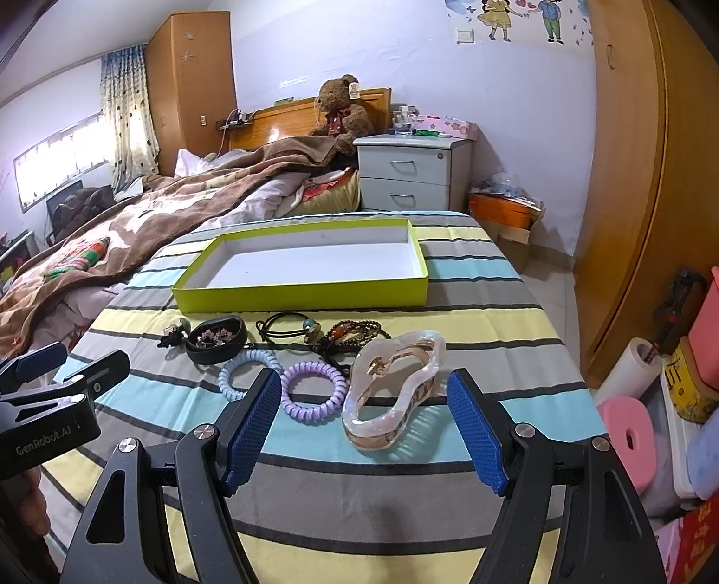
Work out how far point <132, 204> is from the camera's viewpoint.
It's 140.7 centimetres away.
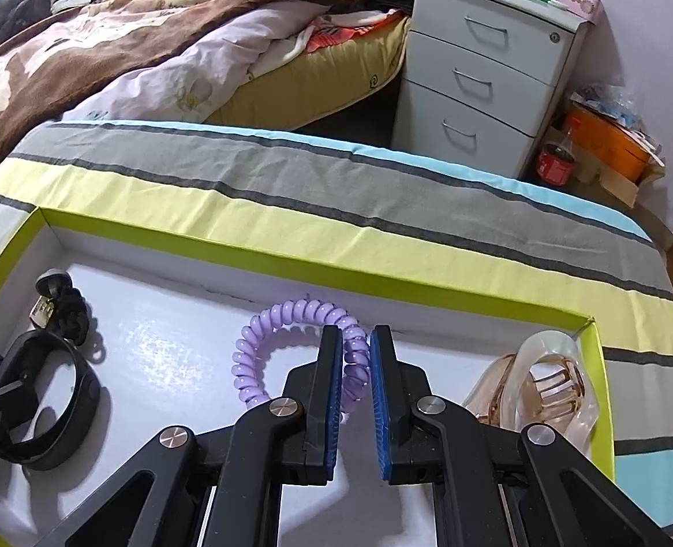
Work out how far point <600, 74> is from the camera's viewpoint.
It's 75.6 centimetres away.
